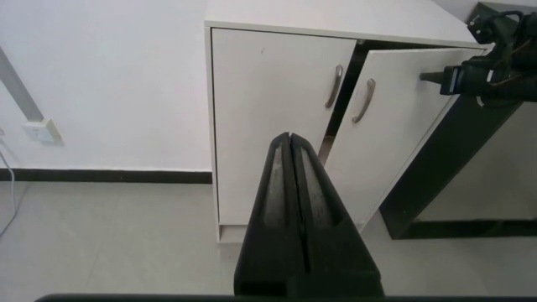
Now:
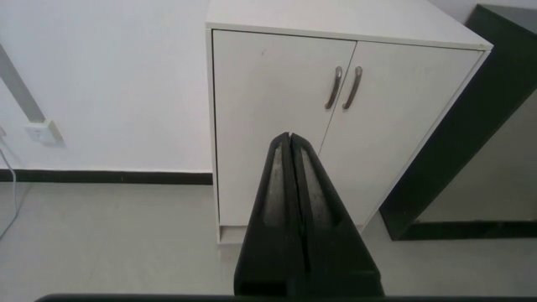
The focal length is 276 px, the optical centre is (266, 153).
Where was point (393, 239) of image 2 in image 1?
[393, 238]
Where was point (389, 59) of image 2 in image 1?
[390, 57]
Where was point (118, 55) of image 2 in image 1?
[117, 54]
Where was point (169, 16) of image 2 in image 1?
[167, 14]
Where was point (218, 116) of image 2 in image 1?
[217, 115]
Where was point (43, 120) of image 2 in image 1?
[41, 119]
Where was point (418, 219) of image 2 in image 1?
[418, 217]
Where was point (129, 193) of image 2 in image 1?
[128, 192]
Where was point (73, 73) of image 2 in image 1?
[71, 72]
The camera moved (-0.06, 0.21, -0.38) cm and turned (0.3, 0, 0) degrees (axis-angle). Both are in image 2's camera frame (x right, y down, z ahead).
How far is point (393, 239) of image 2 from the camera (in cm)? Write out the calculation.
In image 1: (393, 238)
Lens distortion: small
Corrected for the turn = (393, 238) rotated by (-0.3, 0, 0) degrees = (393, 240)
Parallax in y = 240 − 239 = 1 px, too small to triangulate
Depth by eye ≈ 119.4 cm
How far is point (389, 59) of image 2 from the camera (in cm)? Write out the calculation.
In image 1: (390, 57)
Lens distortion: small
Corrected for the turn = (390, 57) rotated by (-0.3, 0, 0) degrees = (390, 59)
Parallax in x = 390 − 389 = 1 px, too small to triangulate
Depth by eye ≈ 56.4 cm
